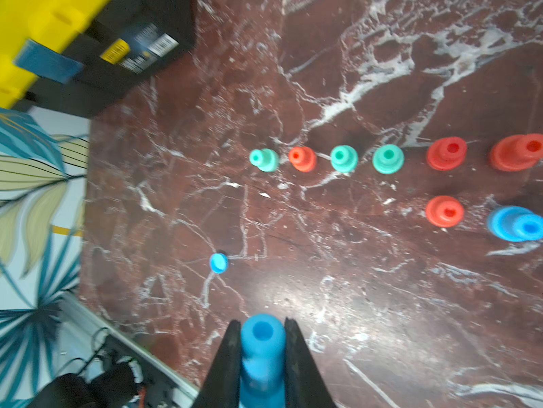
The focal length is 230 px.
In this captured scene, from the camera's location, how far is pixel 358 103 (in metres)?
0.252

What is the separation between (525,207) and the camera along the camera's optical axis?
19.8cm

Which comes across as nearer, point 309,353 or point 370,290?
point 309,353

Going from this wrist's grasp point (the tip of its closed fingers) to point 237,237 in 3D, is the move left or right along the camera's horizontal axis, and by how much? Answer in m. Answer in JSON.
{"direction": "left", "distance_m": 0.045}

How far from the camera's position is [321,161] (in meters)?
0.271

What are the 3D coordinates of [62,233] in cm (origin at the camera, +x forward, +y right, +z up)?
(54.1, -51.7, -6.8)

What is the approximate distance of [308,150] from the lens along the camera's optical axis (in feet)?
0.814

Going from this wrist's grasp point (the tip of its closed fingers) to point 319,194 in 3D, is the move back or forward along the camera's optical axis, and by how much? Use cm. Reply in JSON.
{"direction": "forward", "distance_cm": 17.6}

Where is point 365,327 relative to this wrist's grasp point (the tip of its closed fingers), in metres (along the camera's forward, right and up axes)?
(0.157, 0.105, -0.074)

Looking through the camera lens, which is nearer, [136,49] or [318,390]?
[318,390]

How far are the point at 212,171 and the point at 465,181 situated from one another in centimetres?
29.6

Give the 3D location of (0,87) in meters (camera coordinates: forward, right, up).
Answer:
(0.330, -0.419, 0.168)

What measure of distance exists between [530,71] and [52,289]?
0.883 metres

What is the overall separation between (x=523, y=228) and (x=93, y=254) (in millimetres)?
667

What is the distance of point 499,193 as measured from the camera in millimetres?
205

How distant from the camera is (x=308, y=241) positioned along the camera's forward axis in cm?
27.9

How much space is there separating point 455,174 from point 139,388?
55.3cm

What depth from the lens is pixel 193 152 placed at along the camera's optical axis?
358 mm

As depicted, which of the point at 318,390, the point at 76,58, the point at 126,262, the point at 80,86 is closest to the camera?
the point at 318,390

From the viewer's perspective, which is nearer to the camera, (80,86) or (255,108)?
(255,108)

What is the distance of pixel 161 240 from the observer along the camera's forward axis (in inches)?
15.51

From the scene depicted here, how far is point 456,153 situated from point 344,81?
0.132 m

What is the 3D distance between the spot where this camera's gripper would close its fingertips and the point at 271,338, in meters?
0.016

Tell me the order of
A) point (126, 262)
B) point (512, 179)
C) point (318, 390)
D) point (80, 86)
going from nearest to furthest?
point (318, 390) < point (512, 179) < point (80, 86) < point (126, 262)

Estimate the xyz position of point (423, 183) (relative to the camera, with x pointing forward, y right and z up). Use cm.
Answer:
(22.8, 14.6, 1.9)

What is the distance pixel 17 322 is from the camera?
1.620ft

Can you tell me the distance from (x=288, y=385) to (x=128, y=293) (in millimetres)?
478
